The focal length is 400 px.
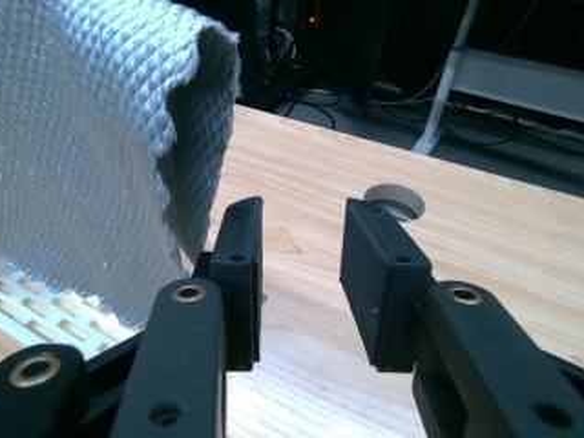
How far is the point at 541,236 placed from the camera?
1.014ft

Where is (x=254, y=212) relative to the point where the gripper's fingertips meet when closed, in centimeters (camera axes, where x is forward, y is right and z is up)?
(-1.2, -1.2, 1.0)

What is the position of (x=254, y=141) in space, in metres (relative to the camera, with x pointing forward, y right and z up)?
(0.392, -0.038, 0.077)

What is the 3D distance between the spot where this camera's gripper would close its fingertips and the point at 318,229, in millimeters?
190

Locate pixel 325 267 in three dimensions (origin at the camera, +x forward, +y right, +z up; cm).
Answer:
(27.5, 2.3, -3.3)

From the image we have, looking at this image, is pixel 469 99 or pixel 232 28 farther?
pixel 469 99

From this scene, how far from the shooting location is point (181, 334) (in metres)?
0.059

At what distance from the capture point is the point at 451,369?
0.062 meters

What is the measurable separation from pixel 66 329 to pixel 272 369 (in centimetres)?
11.8

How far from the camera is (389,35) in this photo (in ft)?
5.878

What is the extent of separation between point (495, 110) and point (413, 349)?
1.946m

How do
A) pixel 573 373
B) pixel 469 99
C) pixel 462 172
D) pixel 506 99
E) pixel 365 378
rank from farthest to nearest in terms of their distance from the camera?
pixel 469 99 > pixel 506 99 > pixel 462 172 > pixel 365 378 > pixel 573 373

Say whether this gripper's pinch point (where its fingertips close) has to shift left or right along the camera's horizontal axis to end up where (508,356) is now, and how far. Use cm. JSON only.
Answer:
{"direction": "right", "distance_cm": 2.8}

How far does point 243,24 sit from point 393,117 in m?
0.761

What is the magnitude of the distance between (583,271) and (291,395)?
22.5cm

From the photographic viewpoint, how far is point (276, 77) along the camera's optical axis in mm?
1722

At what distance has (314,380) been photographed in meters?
0.214

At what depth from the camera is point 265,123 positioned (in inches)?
16.52

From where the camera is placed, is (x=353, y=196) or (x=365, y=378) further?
(x=353, y=196)

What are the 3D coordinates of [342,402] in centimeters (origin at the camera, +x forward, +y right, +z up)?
(20.6, 2.6, -9.5)

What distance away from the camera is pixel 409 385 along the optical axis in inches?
8.45

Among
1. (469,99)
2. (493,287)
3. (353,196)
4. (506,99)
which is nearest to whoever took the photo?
(493,287)

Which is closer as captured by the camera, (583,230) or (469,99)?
(583,230)

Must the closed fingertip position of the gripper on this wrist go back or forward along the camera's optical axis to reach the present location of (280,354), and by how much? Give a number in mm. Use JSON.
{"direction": "forward", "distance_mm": 111}

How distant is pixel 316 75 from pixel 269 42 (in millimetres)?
381

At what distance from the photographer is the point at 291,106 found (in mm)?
1819

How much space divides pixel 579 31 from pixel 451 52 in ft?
1.651
